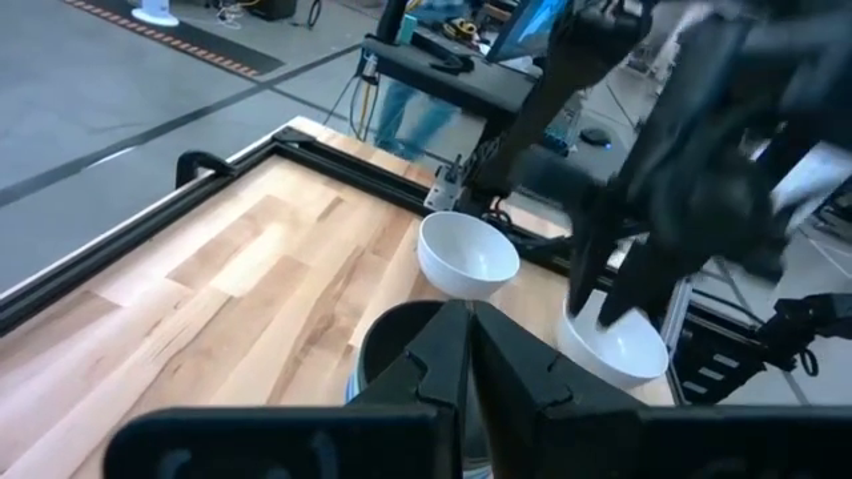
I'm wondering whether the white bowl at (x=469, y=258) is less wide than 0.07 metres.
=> no
